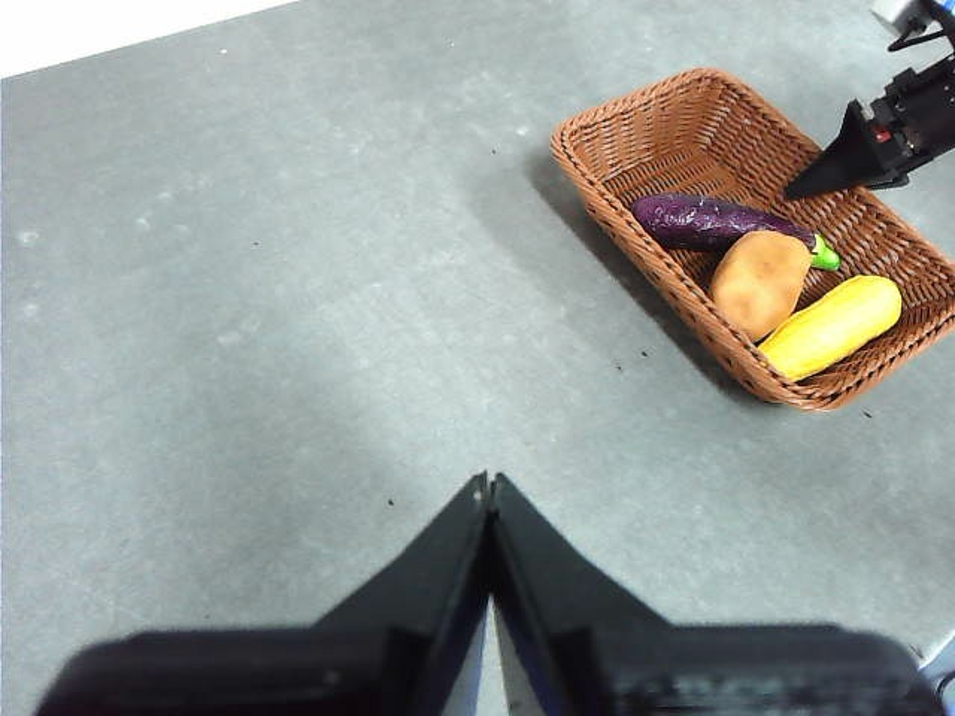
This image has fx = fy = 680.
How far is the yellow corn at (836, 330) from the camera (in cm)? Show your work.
Actual size ≈ 4.4 cm
Edges: (817, 300), (852, 354)
Apparent size = √((852 − 817)² + (354 − 300)²) = 64 px
Depth = focal length × actual size / apparent size = 680 × 4.4 / 64 = 46.8 cm
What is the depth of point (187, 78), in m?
0.636
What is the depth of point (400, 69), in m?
0.674
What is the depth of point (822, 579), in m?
0.426
